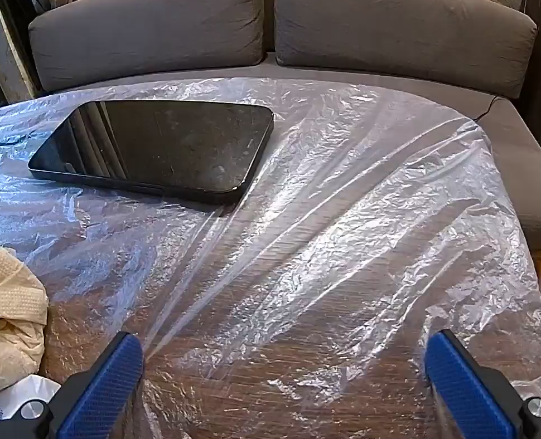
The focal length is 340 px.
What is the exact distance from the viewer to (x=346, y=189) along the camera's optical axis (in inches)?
5.67

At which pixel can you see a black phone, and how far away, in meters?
[159,149], 0.165 meters

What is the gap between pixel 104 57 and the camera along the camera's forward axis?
1.010m

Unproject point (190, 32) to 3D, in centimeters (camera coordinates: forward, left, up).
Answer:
(96.5, 25.8, 59.4)

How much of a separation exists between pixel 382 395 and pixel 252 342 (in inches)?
1.74

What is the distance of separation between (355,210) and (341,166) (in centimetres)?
2.7

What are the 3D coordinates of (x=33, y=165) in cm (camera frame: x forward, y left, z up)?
(17.0, 14.1, 3.5)

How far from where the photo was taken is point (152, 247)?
0.446 ft

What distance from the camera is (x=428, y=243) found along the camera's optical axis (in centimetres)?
12.5

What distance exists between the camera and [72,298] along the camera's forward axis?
0.123 m

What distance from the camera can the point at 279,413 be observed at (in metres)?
0.090

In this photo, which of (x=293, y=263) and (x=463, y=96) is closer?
(x=293, y=263)

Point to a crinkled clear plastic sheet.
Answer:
(360, 214)

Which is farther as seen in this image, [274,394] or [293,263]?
[293,263]

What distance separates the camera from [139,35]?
0.963 metres

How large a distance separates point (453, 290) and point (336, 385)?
56mm

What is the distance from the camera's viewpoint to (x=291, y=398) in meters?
0.093

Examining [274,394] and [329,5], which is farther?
[329,5]

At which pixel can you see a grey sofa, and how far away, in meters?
(393, 13), 0.876 meters
